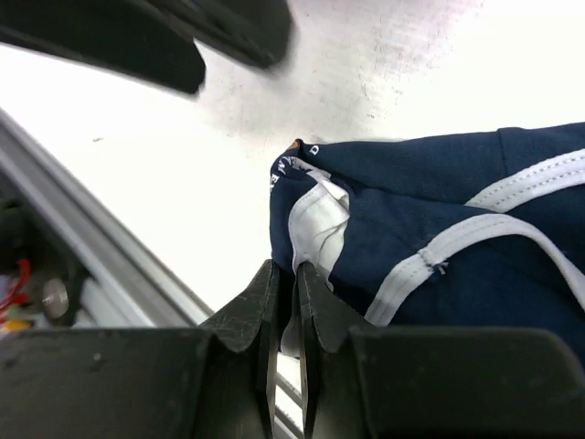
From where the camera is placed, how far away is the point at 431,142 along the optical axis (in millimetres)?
119

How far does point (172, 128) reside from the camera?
0.656 ft

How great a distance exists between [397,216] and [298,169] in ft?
0.138

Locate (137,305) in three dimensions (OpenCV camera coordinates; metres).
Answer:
(-0.100, 0.057, 0.233)

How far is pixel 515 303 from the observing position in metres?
0.109

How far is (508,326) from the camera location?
0.111 m

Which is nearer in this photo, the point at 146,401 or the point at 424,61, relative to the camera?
the point at 146,401

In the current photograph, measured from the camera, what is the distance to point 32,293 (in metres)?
0.307

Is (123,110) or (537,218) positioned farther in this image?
(123,110)

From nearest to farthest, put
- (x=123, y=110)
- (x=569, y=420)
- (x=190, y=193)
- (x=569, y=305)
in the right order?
1. (x=569, y=420)
2. (x=569, y=305)
3. (x=190, y=193)
4. (x=123, y=110)

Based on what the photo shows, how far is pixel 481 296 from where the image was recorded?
0.113 m

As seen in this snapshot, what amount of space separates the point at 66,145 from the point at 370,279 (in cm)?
25.8

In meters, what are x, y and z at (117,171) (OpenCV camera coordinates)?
(-0.113, -0.030, 0.233)

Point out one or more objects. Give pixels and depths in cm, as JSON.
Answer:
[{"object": "underwear", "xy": [439, 220], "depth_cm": 11.4}]

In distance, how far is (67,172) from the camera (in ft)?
0.901

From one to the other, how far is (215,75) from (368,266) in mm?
123

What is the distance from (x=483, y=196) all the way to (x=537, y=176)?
0.015 meters

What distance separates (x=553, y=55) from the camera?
0.341 feet
